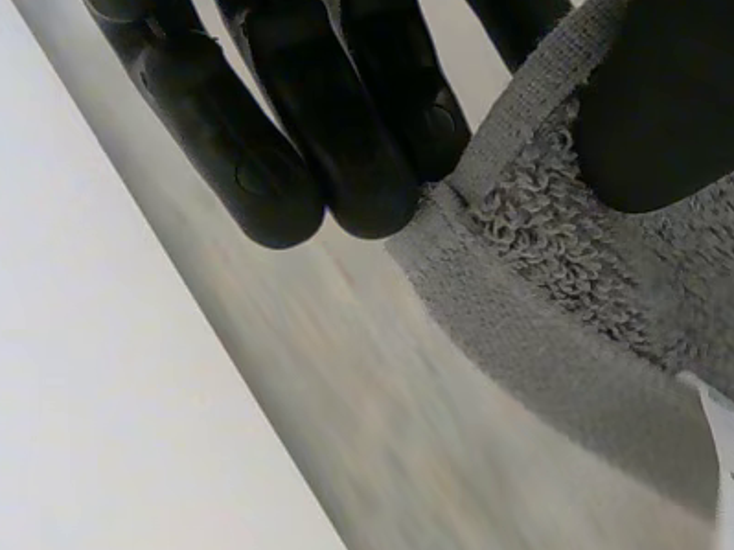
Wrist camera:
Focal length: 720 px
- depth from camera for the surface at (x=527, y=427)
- around 50.5 centimetres
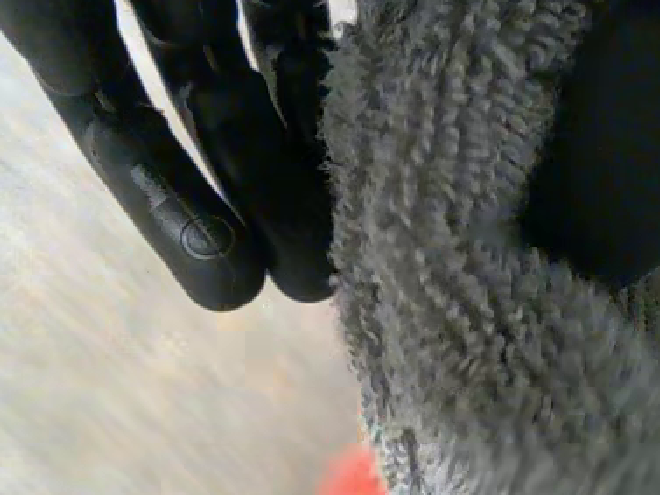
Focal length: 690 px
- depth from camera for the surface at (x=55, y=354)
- around 46.6 centimetres
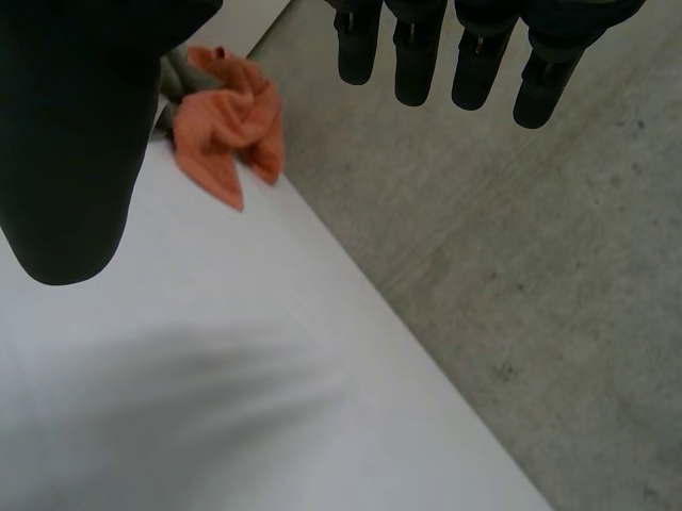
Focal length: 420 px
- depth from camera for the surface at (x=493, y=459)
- around 51.2 centimetres
